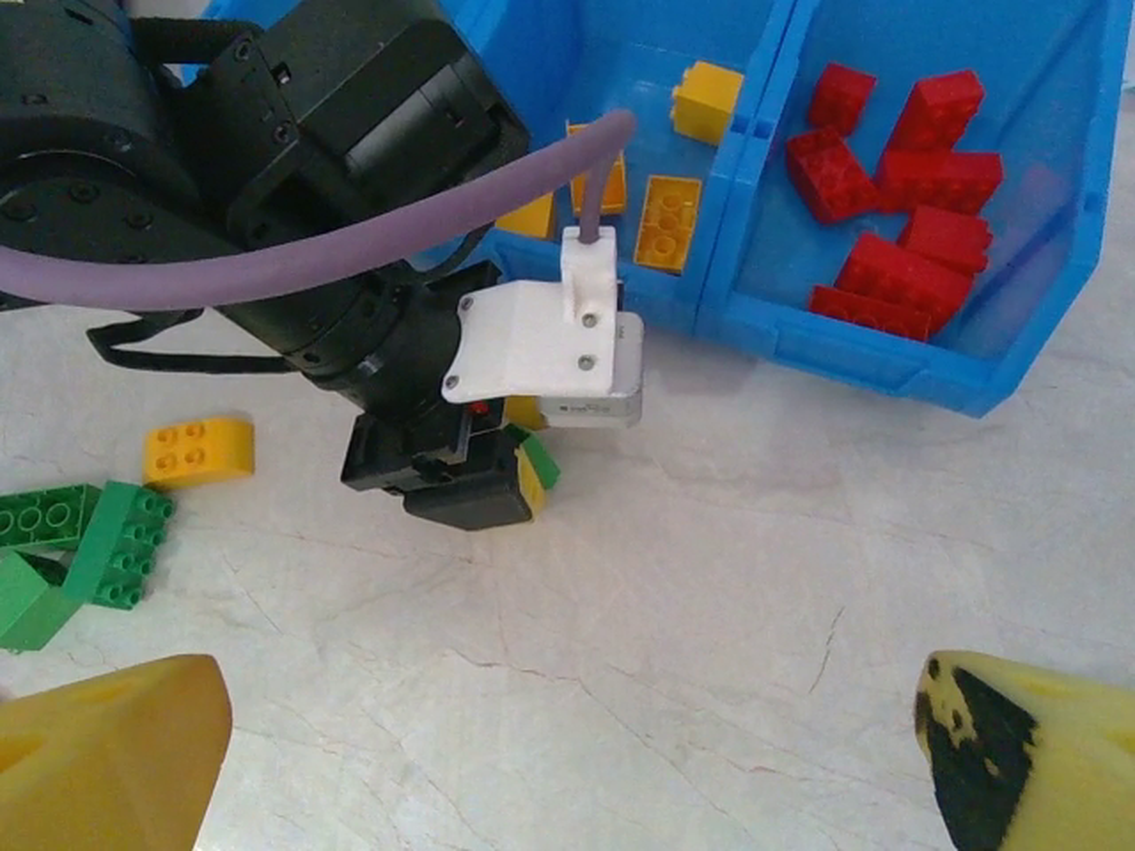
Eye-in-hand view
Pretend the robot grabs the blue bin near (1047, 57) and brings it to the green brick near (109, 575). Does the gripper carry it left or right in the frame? left
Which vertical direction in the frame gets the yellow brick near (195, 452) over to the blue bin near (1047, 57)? up
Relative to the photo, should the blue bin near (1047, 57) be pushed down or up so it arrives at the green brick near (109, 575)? down
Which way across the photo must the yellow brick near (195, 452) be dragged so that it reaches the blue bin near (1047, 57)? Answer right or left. right
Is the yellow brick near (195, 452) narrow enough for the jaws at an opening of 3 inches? yes
